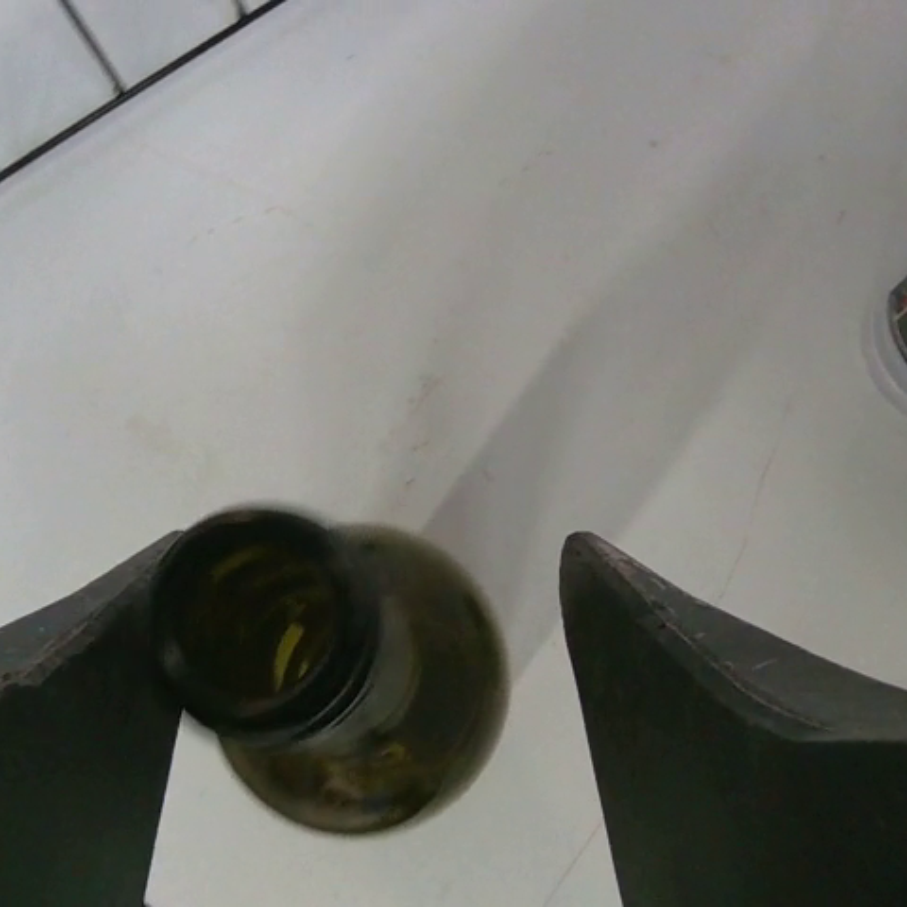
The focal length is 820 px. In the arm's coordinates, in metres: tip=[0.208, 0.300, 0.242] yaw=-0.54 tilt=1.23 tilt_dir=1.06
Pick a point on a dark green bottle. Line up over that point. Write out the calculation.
Dark green bottle: pixel (293, 643)
Spot straight below the gripper: (438, 668)
Offset right in the image ≈ -0.006 m
Offset up in the image ≈ -0.021 m, ignoring height (the point only appears above the landing spot because of the viewpoint)
Image right, in the arm's axes = (cos(yaw), sin(yaw)) = (cos(-0.54), sin(-0.54)) = (0.858, -0.514)
Image up, in the arm's axes = (-sin(yaw), cos(yaw)) = (0.514, 0.858)
Move = offset right × image right + offset up × image up = -0.006 × (0.858, -0.514) + (-0.021) × (0.514, 0.858) = (-0.016, -0.015) m
New position = tip + move = (0.208, 0.300) + (-0.016, -0.015) = (0.192, 0.285) m
Distance to move = √((-0.016)² + (-0.015)²) = 0.022 m
Lined up already (within 0.02 m)? 0.022 ≥ 0.02, so no
